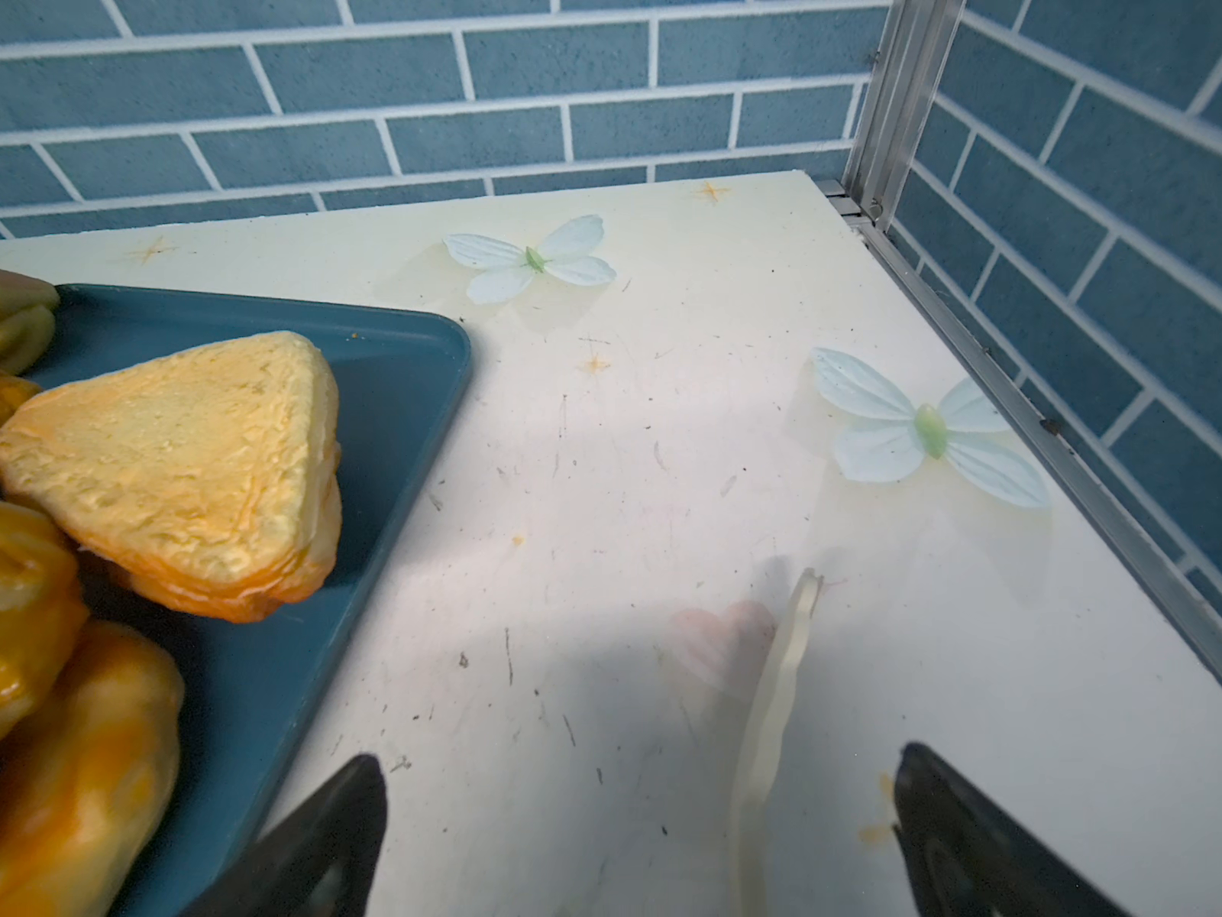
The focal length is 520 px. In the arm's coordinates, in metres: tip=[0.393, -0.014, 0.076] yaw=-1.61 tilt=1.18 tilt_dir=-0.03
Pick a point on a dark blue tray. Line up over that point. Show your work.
Dark blue tray: at (254, 670)
Where the gripper would land: (632, 839)
Error right in the image ≈ -0.121 m
Error up in the image ≈ 0.043 m
Image right, in the arm's axes = (cos(yaw), sin(yaw)) = (cos(-1.61), sin(-1.61)) = (-0.039, -0.999)
Image up, in the arm's axes = (-sin(yaw), cos(yaw)) = (0.999, -0.039)
Move = error right · image right + error up · image up = -0.121 · (-0.039, -0.999) + 0.043 · (0.999, -0.039) = (0.048, 0.119) m
Target = tip + move = (0.393, -0.014) + (0.048, 0.119) = (0.441, 0.105) m
Distance to move = √(0.048² + 0.119²) = 0.128 m
Lined up before moving (within 0.02 m)? 0.128 ≥ 0.02, so no
